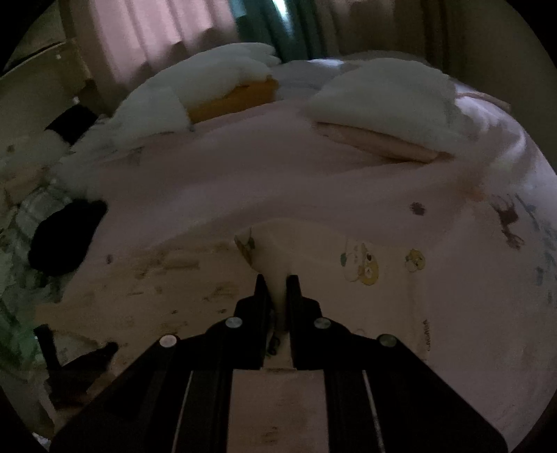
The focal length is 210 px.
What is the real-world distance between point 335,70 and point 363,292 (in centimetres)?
71.9

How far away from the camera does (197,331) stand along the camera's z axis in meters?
0.218

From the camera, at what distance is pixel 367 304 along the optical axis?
165mm

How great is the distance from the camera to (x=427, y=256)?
20.0 cm

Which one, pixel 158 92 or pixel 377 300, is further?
pixel 158 92

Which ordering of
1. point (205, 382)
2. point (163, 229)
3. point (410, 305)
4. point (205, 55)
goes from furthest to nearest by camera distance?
point (205, 55), point (163, 229), point (410, 305), point (205, 382)

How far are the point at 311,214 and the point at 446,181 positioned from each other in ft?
0.701

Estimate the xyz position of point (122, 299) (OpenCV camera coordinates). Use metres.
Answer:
(-0.263, 0.121, 0.273)

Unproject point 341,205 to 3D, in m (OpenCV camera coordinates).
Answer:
(0.084, -0.029, 0.275)

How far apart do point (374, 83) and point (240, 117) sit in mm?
286

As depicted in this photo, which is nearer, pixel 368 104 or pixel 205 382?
pixel 205 382

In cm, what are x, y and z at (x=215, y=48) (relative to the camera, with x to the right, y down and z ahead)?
(-17.5, -49.6, 41.8)

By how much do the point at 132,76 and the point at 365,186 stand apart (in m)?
1.437

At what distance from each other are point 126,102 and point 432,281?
0.752 meters

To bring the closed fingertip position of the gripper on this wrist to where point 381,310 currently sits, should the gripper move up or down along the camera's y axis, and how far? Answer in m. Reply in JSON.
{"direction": "down", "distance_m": 0.036}

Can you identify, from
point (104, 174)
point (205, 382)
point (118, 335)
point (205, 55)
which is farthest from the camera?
point (104, 174)

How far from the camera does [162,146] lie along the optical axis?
1.480ft

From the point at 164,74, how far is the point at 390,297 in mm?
652

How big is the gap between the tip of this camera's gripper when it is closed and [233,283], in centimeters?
13.7

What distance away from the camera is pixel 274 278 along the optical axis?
0.121 m

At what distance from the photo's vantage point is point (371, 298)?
0.550 ft

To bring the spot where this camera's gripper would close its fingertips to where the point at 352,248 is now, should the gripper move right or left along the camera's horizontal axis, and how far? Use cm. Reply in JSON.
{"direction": "right", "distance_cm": 6.7}

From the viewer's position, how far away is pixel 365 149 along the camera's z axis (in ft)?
0.976

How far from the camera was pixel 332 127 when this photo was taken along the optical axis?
31.7 cm

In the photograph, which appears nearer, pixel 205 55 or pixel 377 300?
pixel 377 300

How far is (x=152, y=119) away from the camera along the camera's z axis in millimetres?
408

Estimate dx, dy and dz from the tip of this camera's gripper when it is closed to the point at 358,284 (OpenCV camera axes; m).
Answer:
(0.068, 0.013, 0.043)
